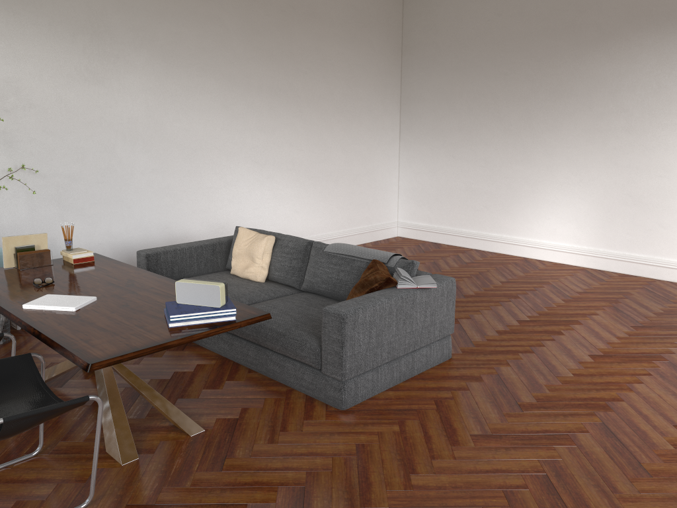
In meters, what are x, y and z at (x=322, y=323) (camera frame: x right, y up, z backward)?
(-0.10, -0.36, -3.70)

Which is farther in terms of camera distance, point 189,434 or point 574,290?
point 574,290

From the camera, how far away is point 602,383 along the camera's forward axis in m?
4.10

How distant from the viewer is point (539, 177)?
7.70m

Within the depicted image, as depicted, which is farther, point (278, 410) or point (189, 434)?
point (278, 410)

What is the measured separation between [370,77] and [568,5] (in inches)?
108

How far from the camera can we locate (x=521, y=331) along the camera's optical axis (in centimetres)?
513

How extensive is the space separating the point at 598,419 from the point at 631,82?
4.73 meters

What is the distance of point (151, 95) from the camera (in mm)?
6155

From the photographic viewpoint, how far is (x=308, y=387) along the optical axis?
154 inches

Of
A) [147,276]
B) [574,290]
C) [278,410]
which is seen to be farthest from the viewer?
[574,290]

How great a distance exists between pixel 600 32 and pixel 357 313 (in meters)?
5.33

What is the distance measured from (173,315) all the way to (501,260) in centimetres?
568

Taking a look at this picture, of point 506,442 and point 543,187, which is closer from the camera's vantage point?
point 506,442

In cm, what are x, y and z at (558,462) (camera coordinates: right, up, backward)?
(118, -105, -314)

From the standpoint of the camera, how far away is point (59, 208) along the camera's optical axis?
5675 millimetres

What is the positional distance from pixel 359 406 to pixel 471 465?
2.90 ft

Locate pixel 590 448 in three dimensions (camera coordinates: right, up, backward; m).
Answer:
(1.41, -1.02, -3.28)

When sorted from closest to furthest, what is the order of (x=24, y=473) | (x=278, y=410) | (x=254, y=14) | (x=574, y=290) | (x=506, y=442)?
(x=24, y=473)
(x=506, y=442)
(x=278, y=410)
(x=574, y=290)
(x=254, y=14)

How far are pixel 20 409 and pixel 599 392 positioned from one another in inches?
138

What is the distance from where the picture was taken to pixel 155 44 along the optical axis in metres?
6.10

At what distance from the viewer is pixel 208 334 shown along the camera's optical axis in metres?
2.96

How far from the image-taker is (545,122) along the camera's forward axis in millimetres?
7528
